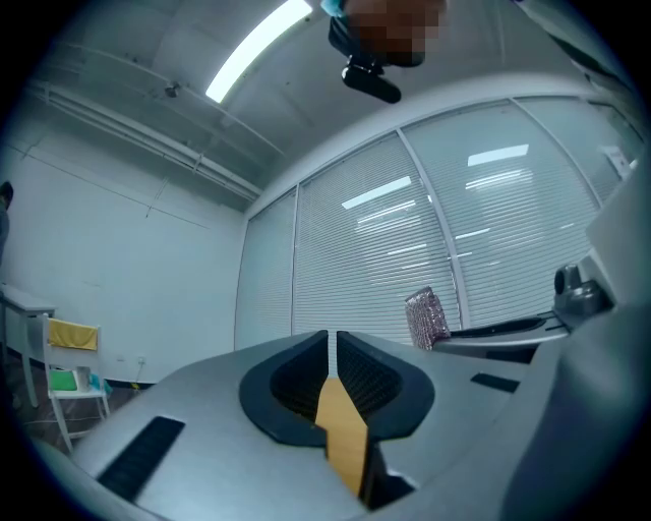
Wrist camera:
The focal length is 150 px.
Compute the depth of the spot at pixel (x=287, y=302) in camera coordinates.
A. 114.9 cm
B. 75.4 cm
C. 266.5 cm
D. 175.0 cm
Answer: A.
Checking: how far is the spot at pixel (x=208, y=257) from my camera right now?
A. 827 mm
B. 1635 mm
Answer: B.
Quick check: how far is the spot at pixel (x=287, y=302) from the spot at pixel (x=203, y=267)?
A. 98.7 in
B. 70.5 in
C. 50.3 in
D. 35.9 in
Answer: C.
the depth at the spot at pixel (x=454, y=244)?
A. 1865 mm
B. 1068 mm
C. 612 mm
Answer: C.
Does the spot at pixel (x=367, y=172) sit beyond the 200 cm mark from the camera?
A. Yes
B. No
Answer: B.
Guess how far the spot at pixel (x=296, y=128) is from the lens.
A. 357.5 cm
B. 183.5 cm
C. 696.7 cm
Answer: B.
